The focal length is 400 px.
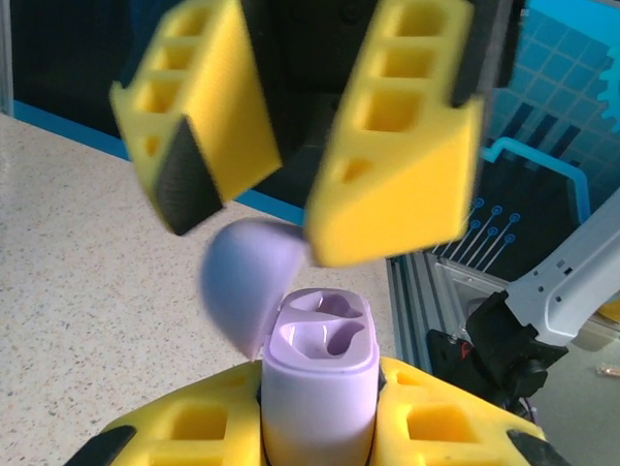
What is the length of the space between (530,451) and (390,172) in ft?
0.16

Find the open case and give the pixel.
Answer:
(319, 351)

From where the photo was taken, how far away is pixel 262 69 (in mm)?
122

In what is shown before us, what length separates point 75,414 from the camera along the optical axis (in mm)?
322

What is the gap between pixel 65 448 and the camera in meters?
0.30

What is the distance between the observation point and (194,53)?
0.325 feet

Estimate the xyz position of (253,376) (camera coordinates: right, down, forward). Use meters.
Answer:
(-0.011, 0.028, 0.079)

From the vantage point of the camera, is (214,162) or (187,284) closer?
(214,162)

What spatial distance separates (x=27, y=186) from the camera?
50.4 cm

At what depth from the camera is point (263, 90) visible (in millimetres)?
123

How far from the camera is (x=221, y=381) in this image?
7.6cm

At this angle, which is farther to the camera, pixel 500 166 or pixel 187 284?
pixel 500 166

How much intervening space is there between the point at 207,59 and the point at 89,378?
13.63 inches

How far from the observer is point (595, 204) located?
67.6 centimetres

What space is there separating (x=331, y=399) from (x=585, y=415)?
66.2cm

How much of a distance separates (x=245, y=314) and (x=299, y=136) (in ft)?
0.30

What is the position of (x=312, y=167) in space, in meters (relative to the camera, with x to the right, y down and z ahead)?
(0.004, -0.110, 0.682)

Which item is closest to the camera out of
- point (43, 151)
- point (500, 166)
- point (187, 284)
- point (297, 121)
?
point (297, 121)
